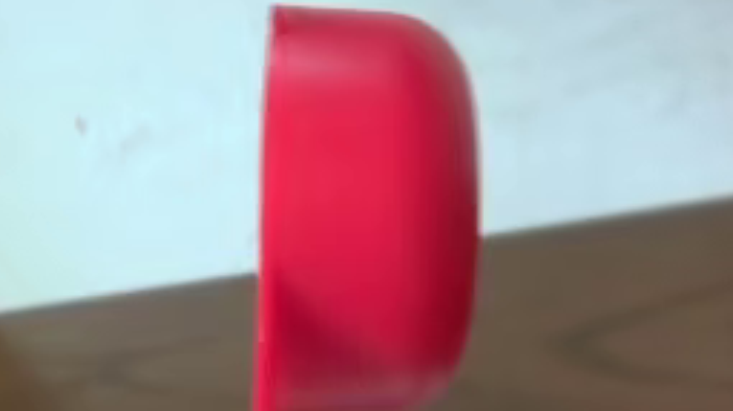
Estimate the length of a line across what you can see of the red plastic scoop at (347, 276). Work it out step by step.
True span ≈ 2.4 cm
Endpoints: (261, 273), (473, 281)
Span in pixels = √((473 − 261)² + (281 − 273)²) = 212 px
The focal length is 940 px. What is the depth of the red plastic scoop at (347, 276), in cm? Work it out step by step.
Distance = focal length × true span ÷ span in pixels = 940 × 2.4 ÷ 212 = 10.6 cm
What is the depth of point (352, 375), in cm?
10.3
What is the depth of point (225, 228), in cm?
73.5
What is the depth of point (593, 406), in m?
0.442
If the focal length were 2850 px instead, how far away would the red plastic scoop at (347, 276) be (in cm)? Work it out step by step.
Distance = focal length × true span ÷ span in pixels = 2850 × 2.4 ÷ 212 = 32.3 cm
